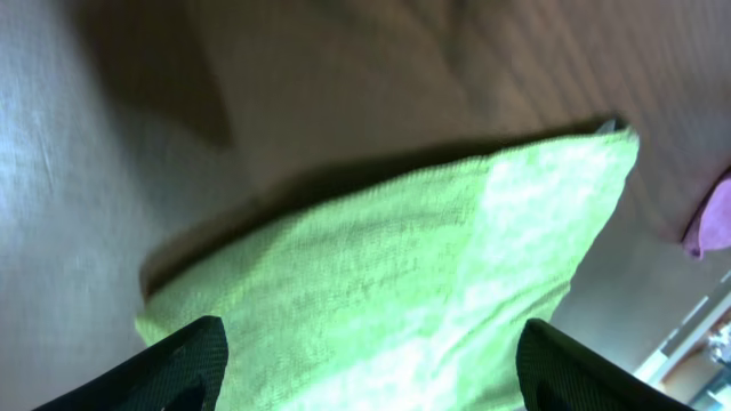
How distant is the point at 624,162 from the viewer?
0.25 metres

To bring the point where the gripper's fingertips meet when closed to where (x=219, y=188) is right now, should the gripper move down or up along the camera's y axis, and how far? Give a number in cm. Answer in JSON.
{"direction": "up", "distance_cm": 4.0}

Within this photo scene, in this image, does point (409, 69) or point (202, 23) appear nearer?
point (202, 23)

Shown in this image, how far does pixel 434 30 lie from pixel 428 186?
2.61 inches

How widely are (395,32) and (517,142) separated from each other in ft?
0.33

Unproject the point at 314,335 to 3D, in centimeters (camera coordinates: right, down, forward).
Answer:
(-2.8, 6.6, 18.9)

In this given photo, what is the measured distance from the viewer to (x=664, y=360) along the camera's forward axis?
992 mm

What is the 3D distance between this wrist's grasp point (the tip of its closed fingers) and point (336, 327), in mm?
105

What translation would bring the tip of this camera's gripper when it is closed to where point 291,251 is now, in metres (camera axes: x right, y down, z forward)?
(-0.031, -0.015, 0.059)

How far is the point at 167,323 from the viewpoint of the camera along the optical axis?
13.9 cm

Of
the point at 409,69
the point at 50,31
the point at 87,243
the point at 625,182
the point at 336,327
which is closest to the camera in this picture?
the point at 50,31

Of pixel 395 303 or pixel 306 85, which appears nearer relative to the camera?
pixel 306 85

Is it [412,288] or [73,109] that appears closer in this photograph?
[73,109]

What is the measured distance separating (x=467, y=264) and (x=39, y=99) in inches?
8.00

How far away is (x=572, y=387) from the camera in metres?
0.07

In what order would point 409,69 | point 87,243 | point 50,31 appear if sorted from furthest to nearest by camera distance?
point 409,69
point 87,243
point 50,31

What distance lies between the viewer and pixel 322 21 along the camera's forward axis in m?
0.12

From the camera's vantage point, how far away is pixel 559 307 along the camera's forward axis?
14.18 inches

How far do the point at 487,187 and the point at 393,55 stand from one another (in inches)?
3.58

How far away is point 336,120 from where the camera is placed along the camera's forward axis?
0.14 meters

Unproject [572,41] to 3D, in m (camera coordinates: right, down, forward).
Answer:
(0.097, -0.078, 0.175)

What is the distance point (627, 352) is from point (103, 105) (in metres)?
0.84

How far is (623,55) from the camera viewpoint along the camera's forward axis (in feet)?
0.66

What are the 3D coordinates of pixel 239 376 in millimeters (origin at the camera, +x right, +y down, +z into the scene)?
(-61, 81, 175)

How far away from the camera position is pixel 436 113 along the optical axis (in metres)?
0.16

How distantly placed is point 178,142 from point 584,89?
20.0 cm

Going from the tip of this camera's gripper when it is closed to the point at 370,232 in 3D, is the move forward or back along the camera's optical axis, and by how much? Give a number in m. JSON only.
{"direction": "forward", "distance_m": 0.075}
